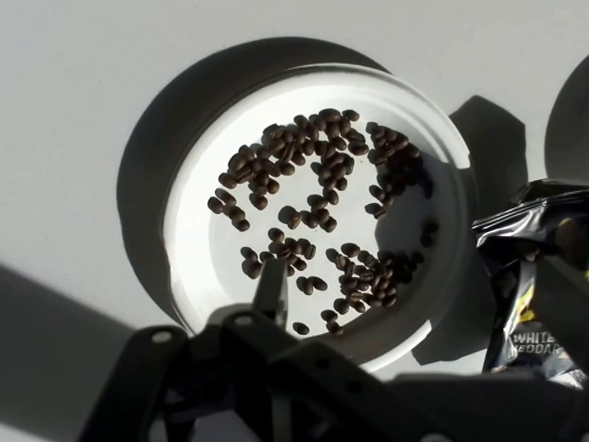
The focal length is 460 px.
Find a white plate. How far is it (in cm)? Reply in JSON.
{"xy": [204, 243], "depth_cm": 30.9}
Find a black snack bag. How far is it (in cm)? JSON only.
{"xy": [558, 222], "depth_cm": 31.6}
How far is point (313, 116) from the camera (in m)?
0.299
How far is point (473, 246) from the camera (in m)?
0.341
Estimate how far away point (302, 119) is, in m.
0.297
